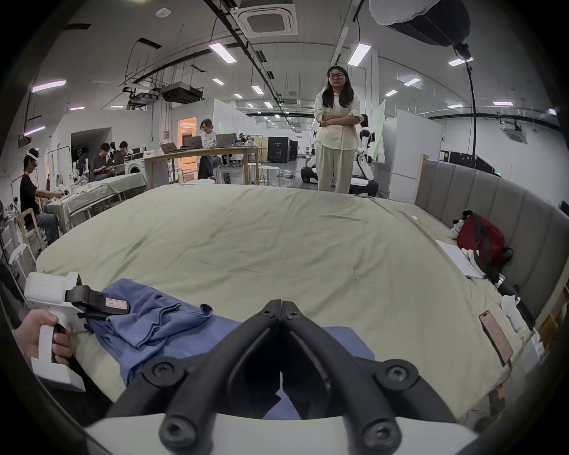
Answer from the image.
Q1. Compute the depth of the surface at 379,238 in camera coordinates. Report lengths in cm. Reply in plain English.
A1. 50.3 centimeters.

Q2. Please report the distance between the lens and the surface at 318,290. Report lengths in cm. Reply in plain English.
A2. I'd estimate 30.1 centimeters.

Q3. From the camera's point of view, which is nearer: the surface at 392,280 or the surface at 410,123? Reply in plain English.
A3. the surface at 392,280

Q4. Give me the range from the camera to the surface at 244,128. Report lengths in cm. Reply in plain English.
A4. The camera is 725.7 centimeters from the surface at 244,128.

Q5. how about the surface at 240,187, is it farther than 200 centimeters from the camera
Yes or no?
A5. No

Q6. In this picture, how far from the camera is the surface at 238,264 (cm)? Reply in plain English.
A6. 35.9 centimeters from the camera.

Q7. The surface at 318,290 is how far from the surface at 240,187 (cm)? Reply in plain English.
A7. 89.0 centimeters

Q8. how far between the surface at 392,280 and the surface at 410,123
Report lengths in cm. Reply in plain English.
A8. Roughly 324.8 centimeters.

